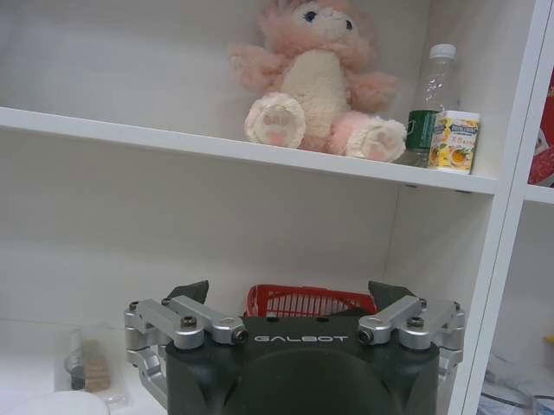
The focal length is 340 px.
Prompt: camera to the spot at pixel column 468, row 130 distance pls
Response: 0.421m

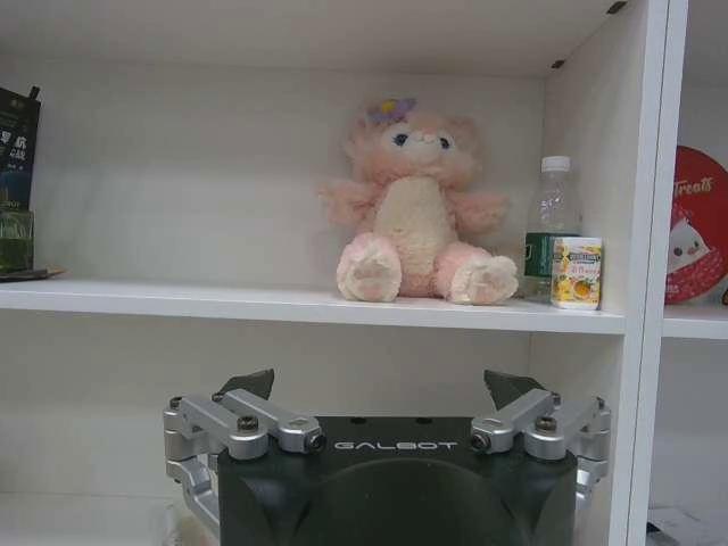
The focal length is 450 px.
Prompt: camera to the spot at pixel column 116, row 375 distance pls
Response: 0.688m

